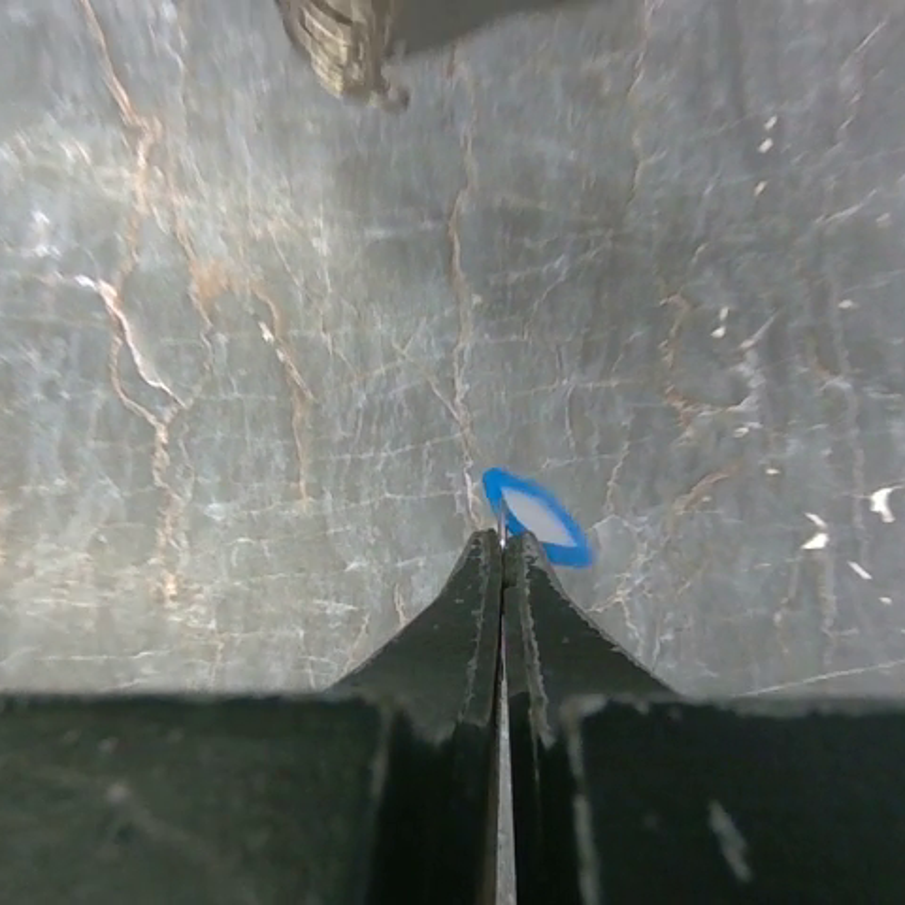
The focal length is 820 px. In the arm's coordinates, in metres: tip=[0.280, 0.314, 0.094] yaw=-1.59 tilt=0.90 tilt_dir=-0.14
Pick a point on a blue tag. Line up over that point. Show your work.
Blue tag: at (530, 508)
Going straight down, the gripper lands at: (459, 513)
Gap right in the image: about 0.021 m
Gap up in the image: about 0.001 m
Image right, in the arm's axes = (cos(yaw), sin(yaw)) = (cos(-1.59), sin(-1.59)) = (-0.019, -1.000)
Image up, in the arm's axes = (-sin(yaw), cos(yaw)) = (1.000, -0.019)
Move = gap right * image right + gap up * image up = 0.021 * (-0.019, -1.000) + 0.001 * (1.000, -0.019) = (0.001, -0.021) m
Goal = tip + move = (0.280, 0.314) + (0.001, -0.021) = (0.281, 0.293) m
Length of the move = sqrt(0.001^2 + (-0.021)^2) = 0.021 m
Already lined up (within 0.02 m)? 0.021 >= 0.02, so no
